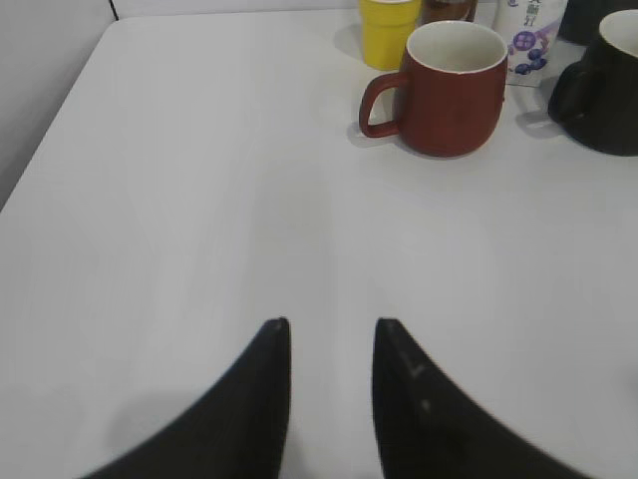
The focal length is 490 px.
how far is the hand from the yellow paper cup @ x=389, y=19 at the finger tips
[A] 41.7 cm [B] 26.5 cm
A
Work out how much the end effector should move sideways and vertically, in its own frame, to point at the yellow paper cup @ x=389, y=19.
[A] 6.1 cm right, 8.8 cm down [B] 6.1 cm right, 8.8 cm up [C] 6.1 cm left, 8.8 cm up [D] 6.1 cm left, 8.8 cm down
B
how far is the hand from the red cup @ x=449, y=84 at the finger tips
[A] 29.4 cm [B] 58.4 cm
A
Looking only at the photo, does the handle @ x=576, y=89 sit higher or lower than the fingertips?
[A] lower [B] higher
B
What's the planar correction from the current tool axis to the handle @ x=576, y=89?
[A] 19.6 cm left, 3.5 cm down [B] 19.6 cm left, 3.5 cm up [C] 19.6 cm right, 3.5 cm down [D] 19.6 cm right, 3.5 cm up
D
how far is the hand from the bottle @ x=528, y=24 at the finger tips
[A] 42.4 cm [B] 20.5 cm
A
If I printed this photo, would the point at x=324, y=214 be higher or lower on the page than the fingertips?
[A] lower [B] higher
B
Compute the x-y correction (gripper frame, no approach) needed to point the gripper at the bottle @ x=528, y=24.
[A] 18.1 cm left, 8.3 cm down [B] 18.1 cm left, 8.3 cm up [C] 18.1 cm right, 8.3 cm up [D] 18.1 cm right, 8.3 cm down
C
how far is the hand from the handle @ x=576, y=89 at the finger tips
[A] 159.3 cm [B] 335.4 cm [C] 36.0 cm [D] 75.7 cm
C
